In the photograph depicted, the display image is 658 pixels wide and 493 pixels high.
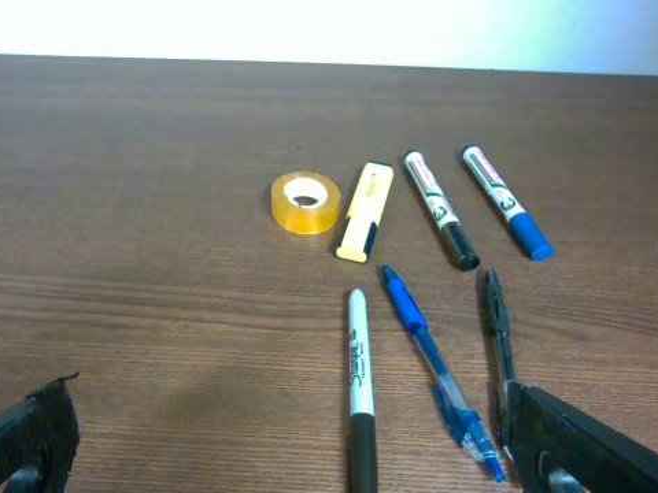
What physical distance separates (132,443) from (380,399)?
0.432 ft

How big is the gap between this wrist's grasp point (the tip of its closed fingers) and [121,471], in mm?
164

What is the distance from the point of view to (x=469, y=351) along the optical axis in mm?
276

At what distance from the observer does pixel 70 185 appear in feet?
1.18

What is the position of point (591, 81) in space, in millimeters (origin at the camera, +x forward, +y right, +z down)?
(587, 332, -210)

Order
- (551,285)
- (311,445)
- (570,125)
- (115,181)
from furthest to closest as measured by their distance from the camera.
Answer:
(570,125) → (115,181) → (551,285) → (311,445)

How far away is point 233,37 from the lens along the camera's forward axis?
0.55 metres

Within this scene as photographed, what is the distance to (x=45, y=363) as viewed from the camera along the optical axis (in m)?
0.24

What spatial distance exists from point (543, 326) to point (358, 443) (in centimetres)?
15.0

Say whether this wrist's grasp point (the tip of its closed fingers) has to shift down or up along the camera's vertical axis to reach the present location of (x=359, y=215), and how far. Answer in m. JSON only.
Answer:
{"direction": "up", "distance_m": 0.058}

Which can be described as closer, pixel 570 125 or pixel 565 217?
pixel 565 217

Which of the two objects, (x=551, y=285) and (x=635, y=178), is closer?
(x=551, y=285)

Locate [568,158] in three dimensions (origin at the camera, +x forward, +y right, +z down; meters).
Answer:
(0.447, 0.231, -0.086)

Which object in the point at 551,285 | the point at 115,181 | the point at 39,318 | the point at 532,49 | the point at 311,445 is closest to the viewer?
the point at 311,445

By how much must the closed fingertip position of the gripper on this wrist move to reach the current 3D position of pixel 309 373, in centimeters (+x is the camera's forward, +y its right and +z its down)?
(16.0, -0.4, 3.8)

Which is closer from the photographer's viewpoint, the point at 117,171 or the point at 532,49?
the point at 117,171

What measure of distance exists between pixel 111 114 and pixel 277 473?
39.6 cm

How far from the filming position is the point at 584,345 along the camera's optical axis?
0.939 ft

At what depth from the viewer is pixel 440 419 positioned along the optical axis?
0.24m

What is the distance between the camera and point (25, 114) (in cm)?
43.8

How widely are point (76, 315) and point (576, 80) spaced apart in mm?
623

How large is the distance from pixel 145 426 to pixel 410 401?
14.2 centimetres

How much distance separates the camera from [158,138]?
41.9 cm

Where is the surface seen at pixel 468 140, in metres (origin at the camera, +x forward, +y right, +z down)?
(0.458, 0.139, -0.107)

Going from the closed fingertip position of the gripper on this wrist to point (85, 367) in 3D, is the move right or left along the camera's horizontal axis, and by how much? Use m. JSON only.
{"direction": "left", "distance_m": 0.131}

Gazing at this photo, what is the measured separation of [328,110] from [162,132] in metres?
0.18

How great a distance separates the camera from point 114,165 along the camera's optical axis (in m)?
0.38
